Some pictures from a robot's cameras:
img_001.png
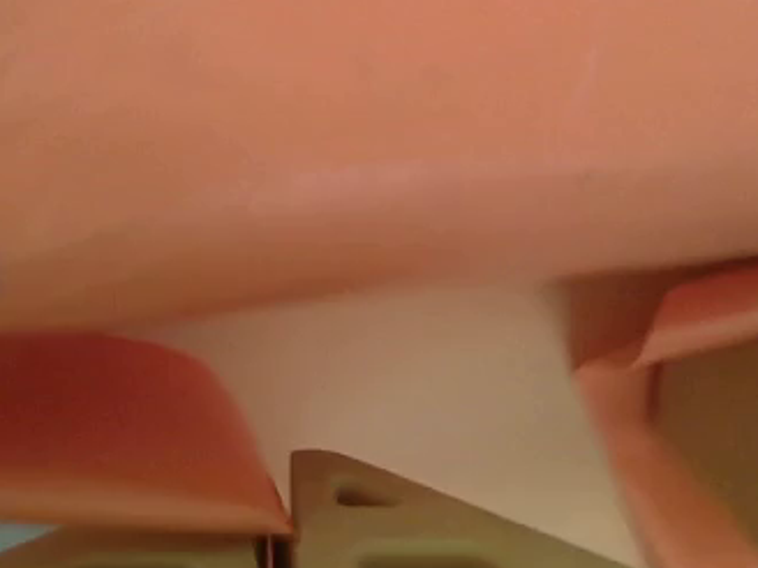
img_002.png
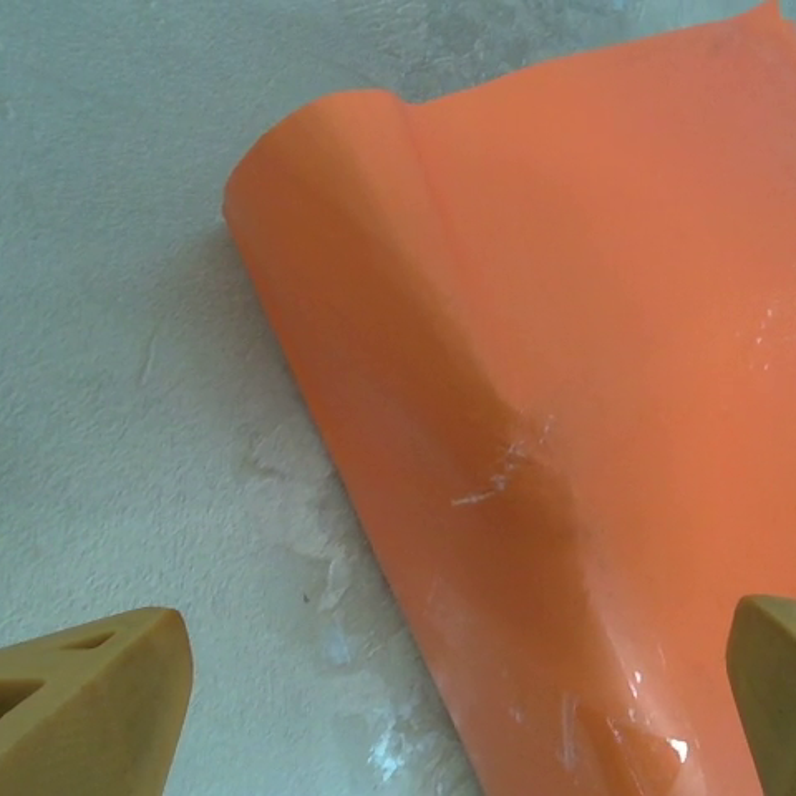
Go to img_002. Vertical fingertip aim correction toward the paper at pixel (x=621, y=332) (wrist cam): up
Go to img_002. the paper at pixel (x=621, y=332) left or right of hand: right
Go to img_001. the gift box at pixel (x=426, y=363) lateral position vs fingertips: 22 mm right
